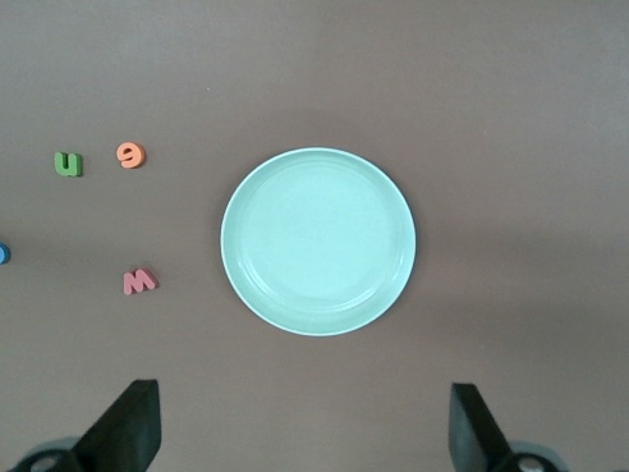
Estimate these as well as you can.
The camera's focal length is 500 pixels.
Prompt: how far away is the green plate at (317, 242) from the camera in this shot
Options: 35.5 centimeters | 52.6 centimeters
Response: 52.6 centimeters

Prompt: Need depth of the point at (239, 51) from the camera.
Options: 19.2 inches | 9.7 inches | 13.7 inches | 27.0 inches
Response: 19.2 inches

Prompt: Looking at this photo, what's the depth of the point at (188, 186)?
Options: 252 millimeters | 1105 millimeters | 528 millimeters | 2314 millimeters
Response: 528 millimeters

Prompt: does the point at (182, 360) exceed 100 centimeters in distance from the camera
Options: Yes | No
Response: No

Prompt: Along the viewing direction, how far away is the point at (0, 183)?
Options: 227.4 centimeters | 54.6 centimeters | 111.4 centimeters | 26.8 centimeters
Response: 54.6 centimeters

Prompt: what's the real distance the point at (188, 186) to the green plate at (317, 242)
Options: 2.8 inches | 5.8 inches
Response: 5.8 inches

